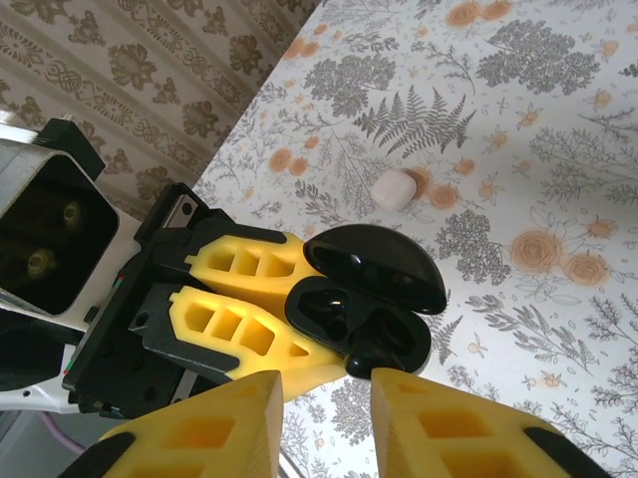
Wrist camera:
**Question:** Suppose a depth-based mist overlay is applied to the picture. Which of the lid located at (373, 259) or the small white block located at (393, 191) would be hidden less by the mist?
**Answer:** the lid

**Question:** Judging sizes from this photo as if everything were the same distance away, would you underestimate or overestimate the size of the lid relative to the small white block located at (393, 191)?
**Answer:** overestimate

